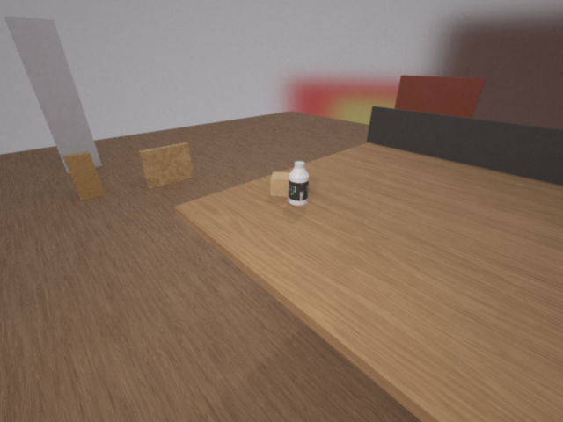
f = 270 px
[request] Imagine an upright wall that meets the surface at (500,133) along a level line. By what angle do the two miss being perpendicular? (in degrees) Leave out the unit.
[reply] 90
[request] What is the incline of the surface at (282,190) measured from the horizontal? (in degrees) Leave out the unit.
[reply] 90
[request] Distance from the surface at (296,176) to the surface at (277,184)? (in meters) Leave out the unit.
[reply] 0.096
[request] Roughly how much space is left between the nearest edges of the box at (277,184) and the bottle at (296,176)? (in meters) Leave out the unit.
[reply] 0.011
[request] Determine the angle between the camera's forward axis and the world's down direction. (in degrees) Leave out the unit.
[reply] 61
